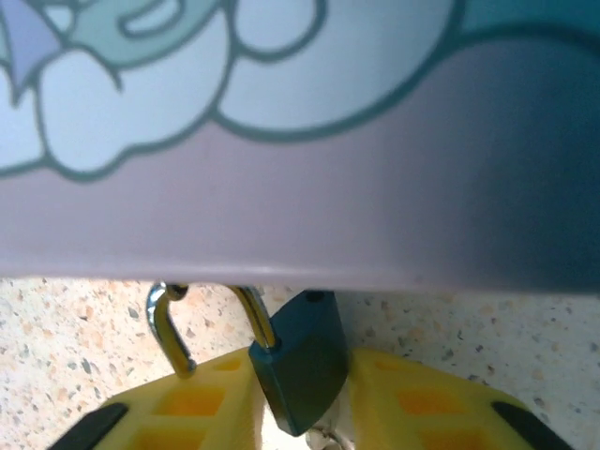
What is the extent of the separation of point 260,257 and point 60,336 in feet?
0.407

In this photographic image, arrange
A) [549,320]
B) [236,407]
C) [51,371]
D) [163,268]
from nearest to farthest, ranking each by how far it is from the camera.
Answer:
[163,268] → [236,407] → [549,320] → [51,371]

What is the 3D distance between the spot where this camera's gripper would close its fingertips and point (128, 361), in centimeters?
6.3

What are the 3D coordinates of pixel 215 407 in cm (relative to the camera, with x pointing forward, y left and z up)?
(7.0, 1.6, -3.4)

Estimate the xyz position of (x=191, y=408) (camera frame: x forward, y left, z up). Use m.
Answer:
(0.074, 0.022, -0.036)

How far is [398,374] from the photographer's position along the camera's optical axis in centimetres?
7.5

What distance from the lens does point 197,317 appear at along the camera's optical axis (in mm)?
111

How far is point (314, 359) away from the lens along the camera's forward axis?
0.270ft

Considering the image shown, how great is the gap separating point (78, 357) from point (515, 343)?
133 mm

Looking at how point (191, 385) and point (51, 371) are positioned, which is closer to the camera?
point (191, 385)

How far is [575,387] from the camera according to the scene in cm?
8.6

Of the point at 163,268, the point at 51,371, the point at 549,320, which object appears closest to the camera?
the point at 163,268

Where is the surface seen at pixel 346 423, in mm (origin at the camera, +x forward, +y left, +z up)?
(100, -12, -53)

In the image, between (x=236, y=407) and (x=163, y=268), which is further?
(x=236, y=407)

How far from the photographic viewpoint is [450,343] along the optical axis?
3.65 inches

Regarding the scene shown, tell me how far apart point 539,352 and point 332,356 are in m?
0.050

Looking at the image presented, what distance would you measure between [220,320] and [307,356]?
0.126 feet

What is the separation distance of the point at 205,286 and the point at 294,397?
0.045m

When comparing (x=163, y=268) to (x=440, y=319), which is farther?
(x=440, y=319)

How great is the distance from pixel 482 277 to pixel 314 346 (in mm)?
52

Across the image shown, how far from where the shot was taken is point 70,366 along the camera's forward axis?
0.124 meters

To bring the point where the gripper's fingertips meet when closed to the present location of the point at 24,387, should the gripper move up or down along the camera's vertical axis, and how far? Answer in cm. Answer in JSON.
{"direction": "down", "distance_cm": 2.2}

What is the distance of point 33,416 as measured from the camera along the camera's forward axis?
12.8 centimetres

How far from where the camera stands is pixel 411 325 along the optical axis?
0.312ft

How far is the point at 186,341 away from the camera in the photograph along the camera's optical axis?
0.368 feet

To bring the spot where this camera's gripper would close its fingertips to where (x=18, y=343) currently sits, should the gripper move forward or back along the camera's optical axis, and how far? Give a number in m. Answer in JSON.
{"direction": "forward", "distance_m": 0.037}

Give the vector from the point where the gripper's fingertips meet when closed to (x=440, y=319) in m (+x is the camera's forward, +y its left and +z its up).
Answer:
(0.000, -0.034, 0.012)
